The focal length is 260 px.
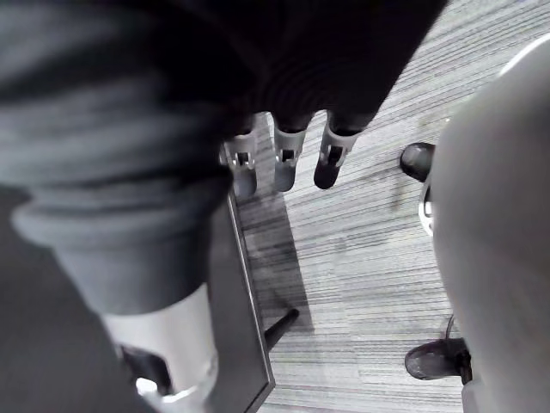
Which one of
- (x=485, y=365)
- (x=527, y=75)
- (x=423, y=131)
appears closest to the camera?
(x=485, y=365)

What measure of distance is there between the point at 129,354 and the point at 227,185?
5.0cm

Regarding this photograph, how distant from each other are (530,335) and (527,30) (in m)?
0.601

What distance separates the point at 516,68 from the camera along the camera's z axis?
0.160 m

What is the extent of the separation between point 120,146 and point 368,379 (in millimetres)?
758

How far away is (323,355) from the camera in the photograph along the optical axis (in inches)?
26.52

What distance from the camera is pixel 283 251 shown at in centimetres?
69.5

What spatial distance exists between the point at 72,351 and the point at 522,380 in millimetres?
306

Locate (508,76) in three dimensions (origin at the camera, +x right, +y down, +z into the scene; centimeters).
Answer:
(15.2, -8.8, 16.2)

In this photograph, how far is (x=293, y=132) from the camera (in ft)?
0.402

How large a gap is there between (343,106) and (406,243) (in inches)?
21.95

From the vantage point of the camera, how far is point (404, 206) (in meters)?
0.553

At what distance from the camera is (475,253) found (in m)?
0.139

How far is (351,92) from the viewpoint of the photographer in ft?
0.245

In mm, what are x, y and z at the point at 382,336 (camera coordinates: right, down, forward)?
(266, 280, 603)

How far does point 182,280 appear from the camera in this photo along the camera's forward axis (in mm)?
62

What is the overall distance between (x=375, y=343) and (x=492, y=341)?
0.566 m

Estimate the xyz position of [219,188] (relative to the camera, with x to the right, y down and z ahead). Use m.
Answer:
(-0.011, -0.006, 0.061)

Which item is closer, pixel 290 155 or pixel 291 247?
pixel 290 155

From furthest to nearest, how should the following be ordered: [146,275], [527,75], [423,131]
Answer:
[423,131], [527,75], [146,275]

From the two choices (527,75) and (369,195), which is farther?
(369,195)

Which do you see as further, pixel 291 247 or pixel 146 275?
pixel 291 247

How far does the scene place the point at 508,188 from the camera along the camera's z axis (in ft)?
0.433
